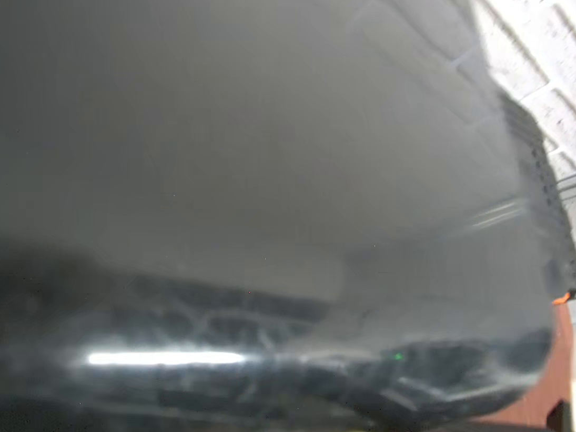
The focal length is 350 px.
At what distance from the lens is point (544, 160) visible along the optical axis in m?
0.57

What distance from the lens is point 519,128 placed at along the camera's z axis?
538 millimetres

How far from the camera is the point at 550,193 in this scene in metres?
0.55

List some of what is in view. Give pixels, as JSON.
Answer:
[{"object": "black cabinet", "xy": [121, 142]}]

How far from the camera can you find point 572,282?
493 mm

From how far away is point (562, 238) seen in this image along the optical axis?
52.0 cm

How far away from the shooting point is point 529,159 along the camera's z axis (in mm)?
530

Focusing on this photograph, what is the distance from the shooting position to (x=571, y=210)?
2.621 feet

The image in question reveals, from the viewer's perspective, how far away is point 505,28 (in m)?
0.52
